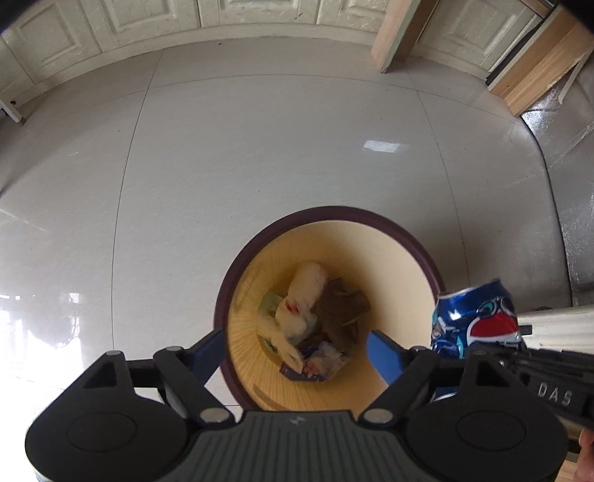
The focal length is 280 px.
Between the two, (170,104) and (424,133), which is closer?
(170,104)

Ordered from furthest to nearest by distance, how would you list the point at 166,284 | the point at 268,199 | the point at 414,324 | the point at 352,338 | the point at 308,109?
1. the point at 308,109
2. the point at 268,199
3. the point at 166,284
4. the point at 352,338
5. the point at 414,324

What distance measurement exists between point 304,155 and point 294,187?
0.08 m

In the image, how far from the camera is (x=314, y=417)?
0.06 meters

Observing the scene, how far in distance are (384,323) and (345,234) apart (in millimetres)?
167

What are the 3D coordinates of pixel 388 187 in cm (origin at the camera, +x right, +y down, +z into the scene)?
(20.0, -18.0, 55.9)

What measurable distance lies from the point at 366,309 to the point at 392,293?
97 mm

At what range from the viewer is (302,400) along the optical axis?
12.88 inches

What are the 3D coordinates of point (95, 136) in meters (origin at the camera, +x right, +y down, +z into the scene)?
(-0.524, -0.352, 0.518)

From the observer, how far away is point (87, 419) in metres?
0.05

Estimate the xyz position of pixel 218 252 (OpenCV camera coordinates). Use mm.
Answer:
(-145, -33, 501)

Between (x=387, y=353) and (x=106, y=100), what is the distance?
89.2 cm

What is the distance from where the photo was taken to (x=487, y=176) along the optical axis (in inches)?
23.75

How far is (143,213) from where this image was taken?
1.637ft

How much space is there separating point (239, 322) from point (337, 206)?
0.16 m

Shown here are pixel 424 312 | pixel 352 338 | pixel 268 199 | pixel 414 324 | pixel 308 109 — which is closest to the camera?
pixel 424 312

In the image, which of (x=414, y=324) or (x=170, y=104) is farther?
(x=170, y=104)

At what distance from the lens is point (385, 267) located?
335 millimetres

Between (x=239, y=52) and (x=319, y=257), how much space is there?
0.67 meters

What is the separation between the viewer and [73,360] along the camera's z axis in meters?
0.43

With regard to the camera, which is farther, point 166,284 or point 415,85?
point 415,85

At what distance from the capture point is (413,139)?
0.59 metres

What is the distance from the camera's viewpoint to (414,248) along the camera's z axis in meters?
0.27
